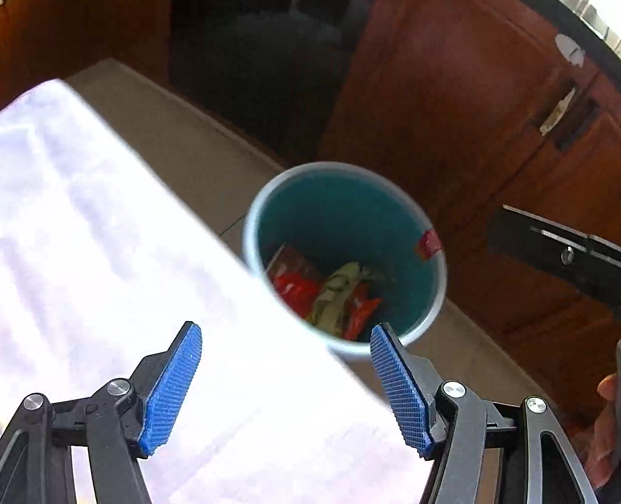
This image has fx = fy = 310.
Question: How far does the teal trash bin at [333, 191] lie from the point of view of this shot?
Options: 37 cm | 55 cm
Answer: 37 cm

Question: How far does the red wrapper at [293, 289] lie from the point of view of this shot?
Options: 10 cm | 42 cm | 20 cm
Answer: 42 cm

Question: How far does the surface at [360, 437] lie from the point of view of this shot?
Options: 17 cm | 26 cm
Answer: 17 cm

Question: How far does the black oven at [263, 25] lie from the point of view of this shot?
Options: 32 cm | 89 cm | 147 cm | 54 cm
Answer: 54 cm

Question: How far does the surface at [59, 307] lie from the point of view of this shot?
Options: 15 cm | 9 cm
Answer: 15 cm

